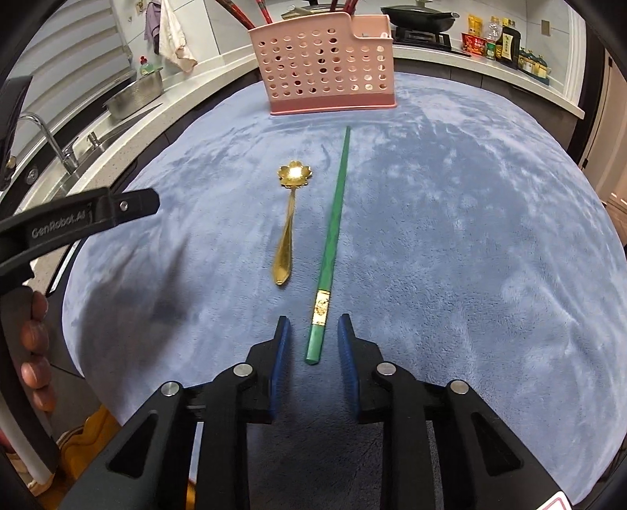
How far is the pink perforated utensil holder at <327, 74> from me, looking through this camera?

about 24.6 centimeters

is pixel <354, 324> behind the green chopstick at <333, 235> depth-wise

no

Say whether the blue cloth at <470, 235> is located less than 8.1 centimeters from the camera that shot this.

no

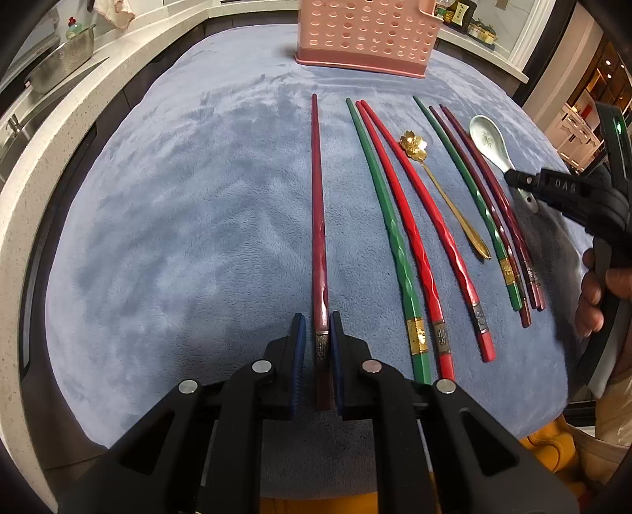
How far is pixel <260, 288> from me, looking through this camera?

about 12.4 centimeters

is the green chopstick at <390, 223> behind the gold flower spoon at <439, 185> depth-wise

no

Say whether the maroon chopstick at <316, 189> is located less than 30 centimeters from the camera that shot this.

yes

